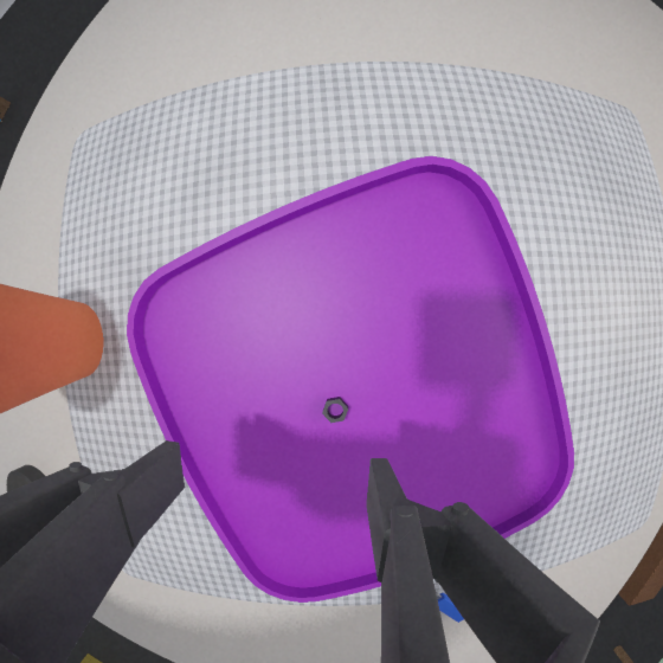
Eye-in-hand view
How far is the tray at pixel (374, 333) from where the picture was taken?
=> 7.2 in
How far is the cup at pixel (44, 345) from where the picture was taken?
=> 5.2 in
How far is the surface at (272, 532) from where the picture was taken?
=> 7.5 in
